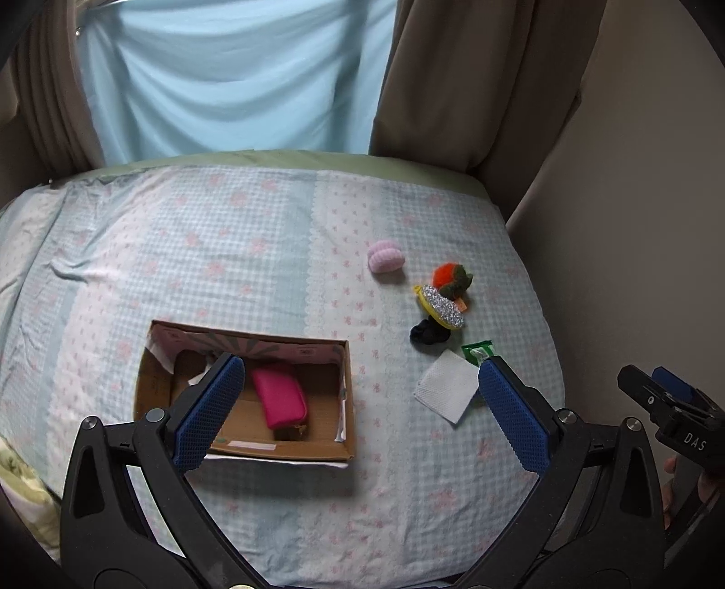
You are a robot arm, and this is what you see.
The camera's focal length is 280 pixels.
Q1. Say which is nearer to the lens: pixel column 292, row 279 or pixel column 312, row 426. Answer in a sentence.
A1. Of pixel column 292, row 279 and pixel column 312, row 426, the lower depth value goes to pixel column 312, row 426.

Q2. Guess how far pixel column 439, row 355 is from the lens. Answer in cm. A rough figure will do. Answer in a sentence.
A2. Pixel column 439, row 355 has a depth from the camera of 49 centimetres.

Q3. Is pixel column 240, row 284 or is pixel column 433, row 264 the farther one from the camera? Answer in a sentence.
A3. Of the two, pixel column 240, row 284 and pixel column 433, row 264, the farther is pixel column 433, row 264.

